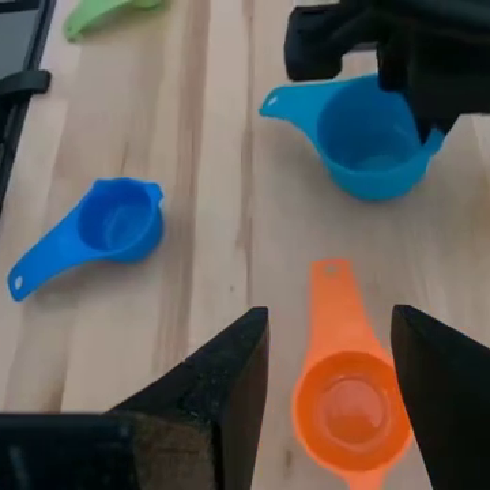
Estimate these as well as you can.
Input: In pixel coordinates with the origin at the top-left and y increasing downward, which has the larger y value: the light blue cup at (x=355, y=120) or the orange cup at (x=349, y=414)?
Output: The orange cup.
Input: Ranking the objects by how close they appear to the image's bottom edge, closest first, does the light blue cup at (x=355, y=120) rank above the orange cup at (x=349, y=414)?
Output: No.
